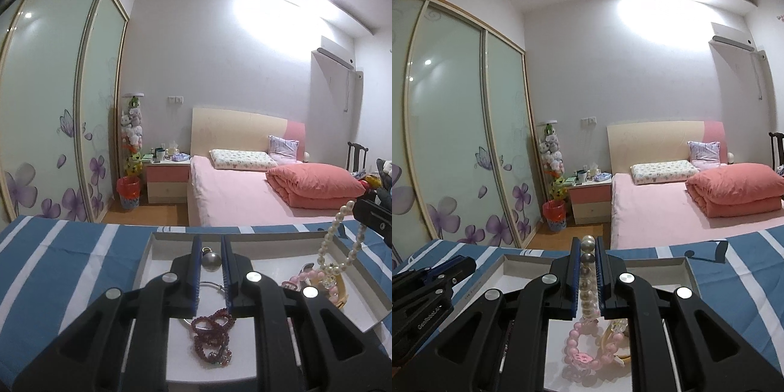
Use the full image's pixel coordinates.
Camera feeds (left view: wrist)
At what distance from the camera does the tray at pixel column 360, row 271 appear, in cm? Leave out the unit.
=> 18.6
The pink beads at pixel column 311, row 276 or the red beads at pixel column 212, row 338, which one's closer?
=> red beads
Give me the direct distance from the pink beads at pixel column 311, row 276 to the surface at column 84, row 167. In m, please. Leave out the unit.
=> 1.559
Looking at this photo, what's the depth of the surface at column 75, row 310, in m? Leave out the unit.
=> 0.160
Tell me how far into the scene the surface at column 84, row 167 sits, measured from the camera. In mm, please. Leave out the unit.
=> 1289
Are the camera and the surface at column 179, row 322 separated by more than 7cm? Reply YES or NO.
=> YES
